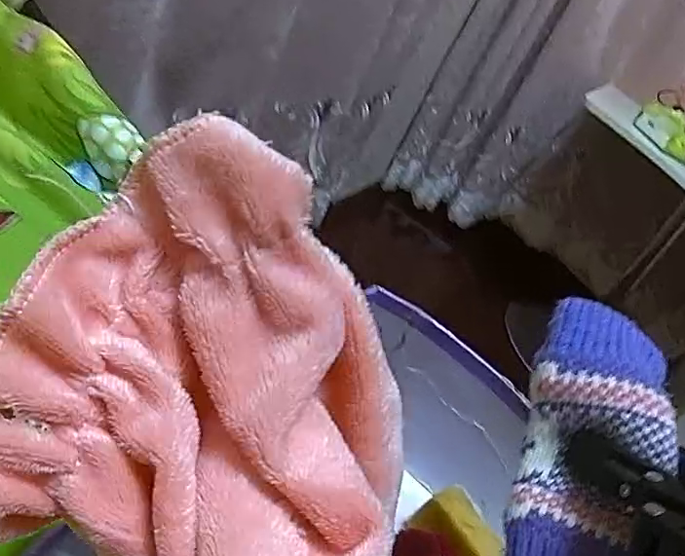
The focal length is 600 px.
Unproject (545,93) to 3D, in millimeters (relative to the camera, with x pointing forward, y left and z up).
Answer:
(1524, -549, 524)

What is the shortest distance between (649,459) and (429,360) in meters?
0.218

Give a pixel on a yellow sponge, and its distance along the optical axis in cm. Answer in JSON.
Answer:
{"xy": [458, 532], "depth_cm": 36.0}

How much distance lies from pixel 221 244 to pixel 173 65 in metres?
0.790

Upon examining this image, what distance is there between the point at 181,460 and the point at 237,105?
0.888 metres

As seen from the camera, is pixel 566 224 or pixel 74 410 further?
pixel 566 224

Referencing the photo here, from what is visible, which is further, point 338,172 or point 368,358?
point 338,172

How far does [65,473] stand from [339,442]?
0.048 metres

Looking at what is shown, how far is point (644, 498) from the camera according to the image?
6.77 inches

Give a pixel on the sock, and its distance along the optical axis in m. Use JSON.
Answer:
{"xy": [590, 360], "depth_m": 0.226}

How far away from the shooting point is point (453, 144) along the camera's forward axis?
65.35 inches

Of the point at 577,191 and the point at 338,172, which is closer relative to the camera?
the point at 338,172

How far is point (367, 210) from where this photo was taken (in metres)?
1.764

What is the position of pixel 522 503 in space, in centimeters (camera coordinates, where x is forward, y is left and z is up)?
(20.9, -7.0, -8.1)

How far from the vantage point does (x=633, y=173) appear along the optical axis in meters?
1.590

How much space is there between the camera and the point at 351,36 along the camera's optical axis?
969mm

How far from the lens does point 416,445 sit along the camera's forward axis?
0.431 m

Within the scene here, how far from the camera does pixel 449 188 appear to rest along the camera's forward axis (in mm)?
1751

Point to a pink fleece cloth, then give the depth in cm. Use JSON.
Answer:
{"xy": [200, 405], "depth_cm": 9.6}

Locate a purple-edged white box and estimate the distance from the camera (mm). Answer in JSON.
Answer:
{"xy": [463, 386], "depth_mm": 399}

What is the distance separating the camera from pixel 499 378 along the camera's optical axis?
0.384m
